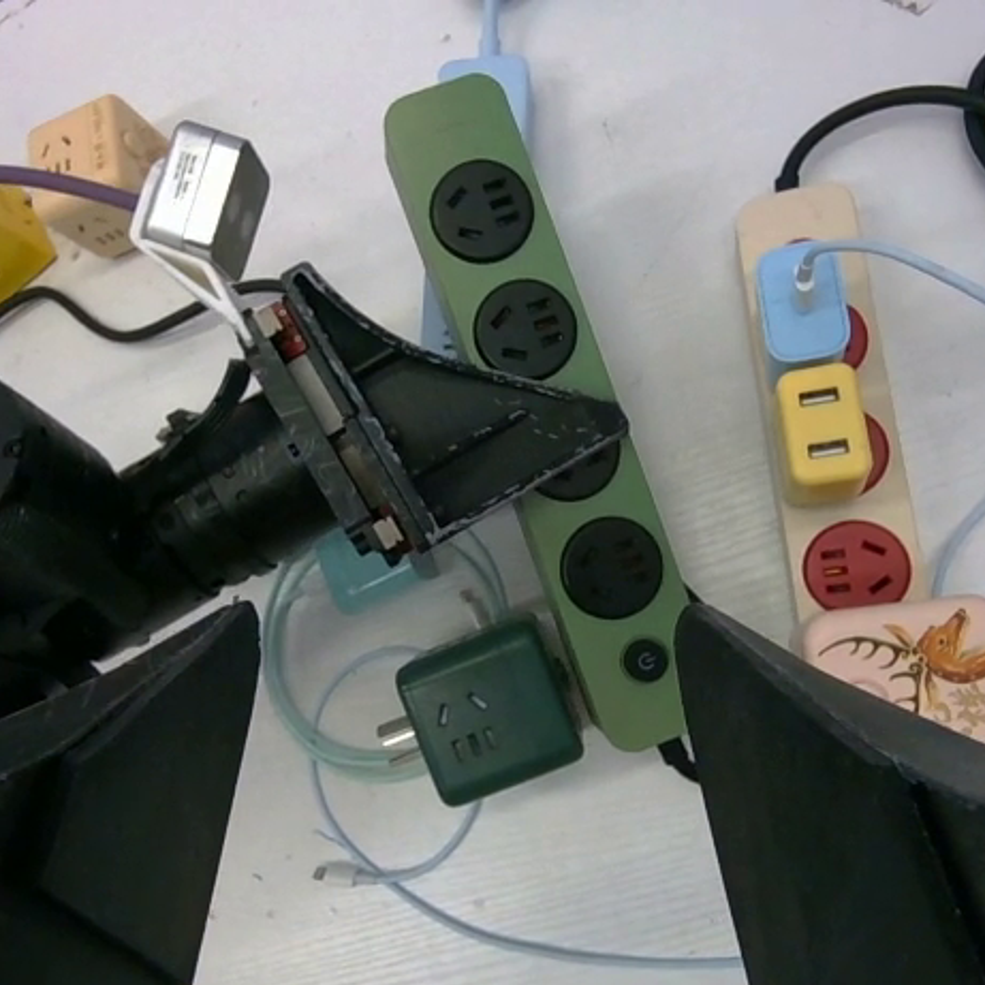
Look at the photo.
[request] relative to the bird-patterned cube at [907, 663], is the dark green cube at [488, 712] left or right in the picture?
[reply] left
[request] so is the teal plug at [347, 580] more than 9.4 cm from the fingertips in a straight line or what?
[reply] yep
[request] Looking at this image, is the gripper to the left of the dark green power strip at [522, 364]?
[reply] yep
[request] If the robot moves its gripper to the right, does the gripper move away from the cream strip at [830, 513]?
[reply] nope
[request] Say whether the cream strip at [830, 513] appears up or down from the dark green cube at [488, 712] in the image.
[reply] up
